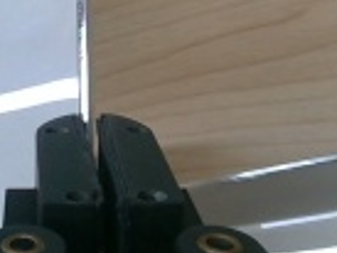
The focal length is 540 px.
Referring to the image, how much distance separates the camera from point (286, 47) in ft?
0.645

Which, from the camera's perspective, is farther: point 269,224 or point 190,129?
point 190,129

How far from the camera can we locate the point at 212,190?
17.0cm

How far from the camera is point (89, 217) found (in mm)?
75

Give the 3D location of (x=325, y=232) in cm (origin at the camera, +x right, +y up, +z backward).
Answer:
(4.2, -2.9, -16.1)

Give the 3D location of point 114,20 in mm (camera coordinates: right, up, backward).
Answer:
(-24, 46, -232)

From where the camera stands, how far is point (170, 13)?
223 millimetres

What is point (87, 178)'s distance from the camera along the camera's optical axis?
8.1 cm

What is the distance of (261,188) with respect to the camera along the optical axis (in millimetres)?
165

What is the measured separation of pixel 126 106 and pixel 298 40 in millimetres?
64

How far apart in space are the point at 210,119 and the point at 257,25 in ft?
0.129

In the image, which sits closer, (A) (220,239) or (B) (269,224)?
(A) (220,239)

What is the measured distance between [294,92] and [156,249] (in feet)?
0.402

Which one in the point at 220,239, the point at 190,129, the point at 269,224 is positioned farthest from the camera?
the point at 190,129

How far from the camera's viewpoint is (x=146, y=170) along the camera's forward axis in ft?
0.276

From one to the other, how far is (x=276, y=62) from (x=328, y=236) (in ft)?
0.209

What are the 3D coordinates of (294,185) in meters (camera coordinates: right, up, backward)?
(0.034, -0.017, -0.161)

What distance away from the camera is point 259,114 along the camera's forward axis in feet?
0.620

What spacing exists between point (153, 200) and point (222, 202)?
0.319ft

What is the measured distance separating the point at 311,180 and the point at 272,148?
26 millimetres

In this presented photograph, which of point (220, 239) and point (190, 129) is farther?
point (190, 129)

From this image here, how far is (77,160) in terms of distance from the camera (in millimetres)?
86

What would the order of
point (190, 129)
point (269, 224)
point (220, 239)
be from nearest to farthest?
point (220, 239) → point (269, 224) → point (190, 129)
